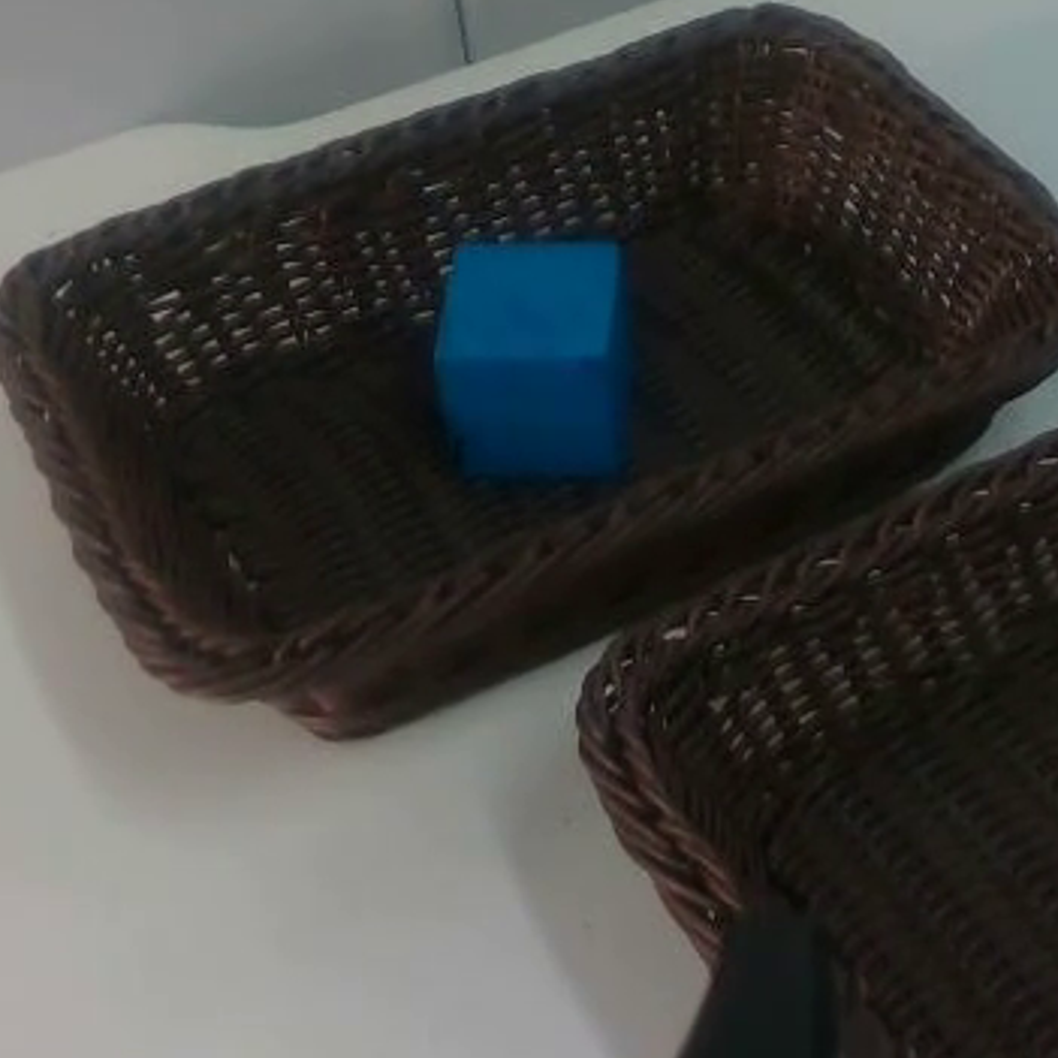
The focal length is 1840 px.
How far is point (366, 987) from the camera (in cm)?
46.3
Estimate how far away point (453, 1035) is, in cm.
45.3
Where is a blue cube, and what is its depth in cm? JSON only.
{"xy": [535, 360], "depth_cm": 51.3}
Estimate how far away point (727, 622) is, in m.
0.46
